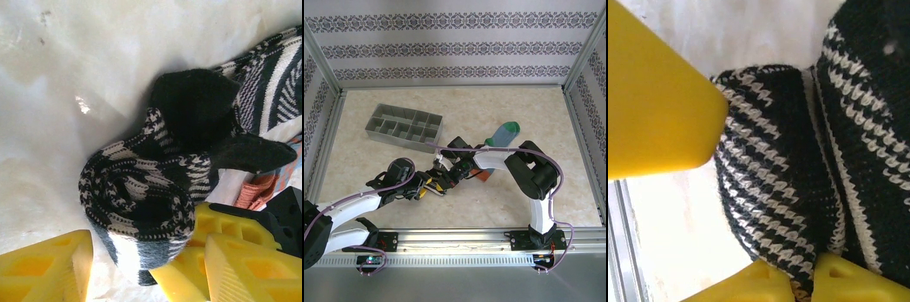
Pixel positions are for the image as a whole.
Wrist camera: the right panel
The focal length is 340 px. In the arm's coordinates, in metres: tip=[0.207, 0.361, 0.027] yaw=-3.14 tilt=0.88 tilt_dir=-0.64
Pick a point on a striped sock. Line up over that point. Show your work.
Striped sock: at (907, 152)
Where the gripper would land: (840, 260)
Offset right in the image: about 0.032 m
Offset up in the image: about 0.034 m
Image right, in the arm's axes = (cos(yaw), sin(yaw)) = (cos(-3.14), sin(-3.14)) = (-1.000, -0.002)
Image up, in the arm's axes = (-sin(yaw), cos(yaw)) = (0.002, -1.000)
Move = offset right * image right + offset up * image up = 0.032 * (-1.000, -0.002) + 0.034 * (0.002, -1.000) = (-0.032, -0.034) m
Goal = tip + move = (0.207, 0.361) + (-0.032, -0.034) = (0.175, 0.327) m
Distance to move = sqrt((-0.032)^2 + (-0.034)^2) = 0.047 m
Already lined up (within 0.02 m)? 0.047 >= 0.02, so no
